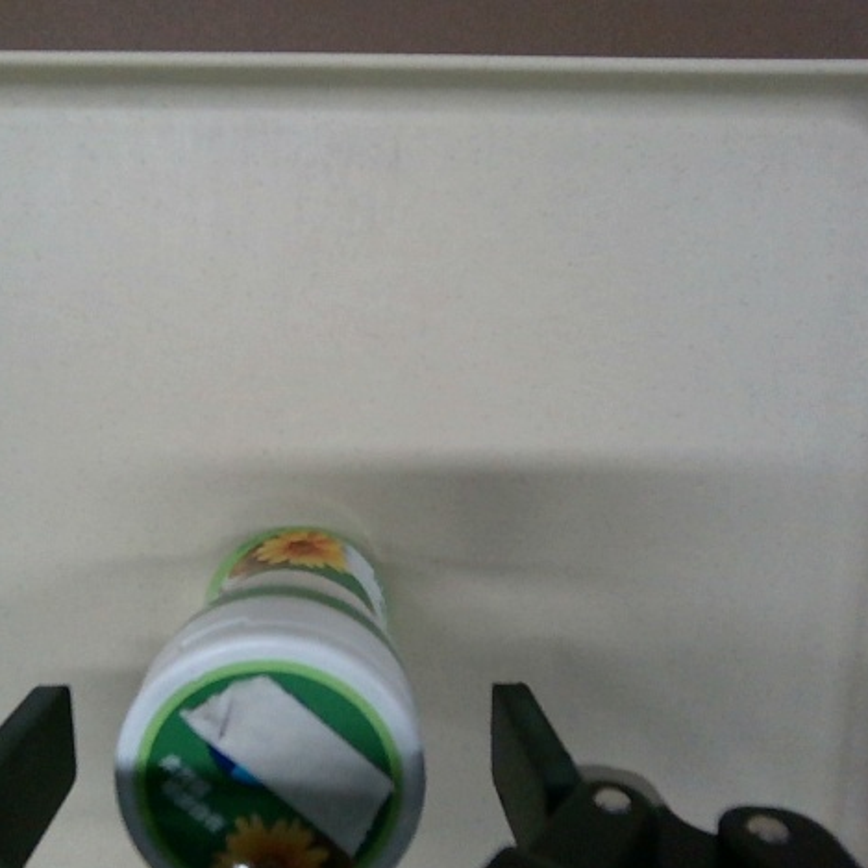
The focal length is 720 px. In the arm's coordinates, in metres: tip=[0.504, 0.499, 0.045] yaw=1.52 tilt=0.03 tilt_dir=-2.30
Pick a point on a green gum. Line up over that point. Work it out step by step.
Green gum: pixel (269, 763)
Spot straight below the gripper: (285, 690)
Error right in the image ≈ 0.001 m
Error up in the image ≈ 0.005 m, ignoring height (the point only appears below the landing spot because of the viewpoint)
Image right, in the arm's axes = (cos(yaw), sin(yaw)) = (cos(1.52), sin(1.52)) = (0.051, 0.999)
Image up, in the arm's axes = (-sin(yaw), cos(yaw)) = (-0.999, 0.051)
Move = error right × image right + error up × image up = 0.001 × (0.051, 0.999) + 0.005 × (-0.999, 0.051) = (-0.005, 0.001) m
Target = tip + move = (0.504, 0.499) + (-0.005, 0.001) = (0.499, 0.500) m
Length of the move = √((-0.005)² + 0.001²) = 0.005 m
Lined up to begin with (within 0.02 m)? 0.005 < 0.02, so yes
